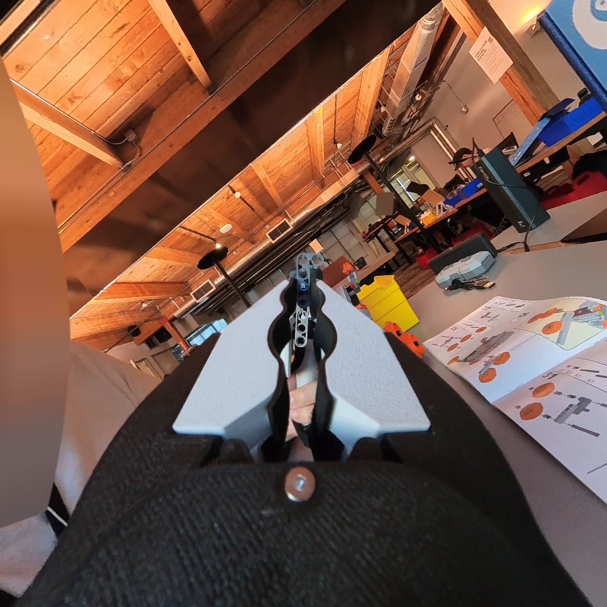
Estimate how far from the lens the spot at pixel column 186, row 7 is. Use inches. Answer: That's 87.0 in.
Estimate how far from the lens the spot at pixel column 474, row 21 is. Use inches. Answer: Around 97.6 in.
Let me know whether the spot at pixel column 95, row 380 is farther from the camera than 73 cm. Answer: No
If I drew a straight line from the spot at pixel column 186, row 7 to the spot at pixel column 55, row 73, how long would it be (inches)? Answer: 47.0 in or so.
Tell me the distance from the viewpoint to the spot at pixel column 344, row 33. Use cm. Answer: Maybe 258.1 cm.
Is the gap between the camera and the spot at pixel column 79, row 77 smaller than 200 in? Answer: Yes
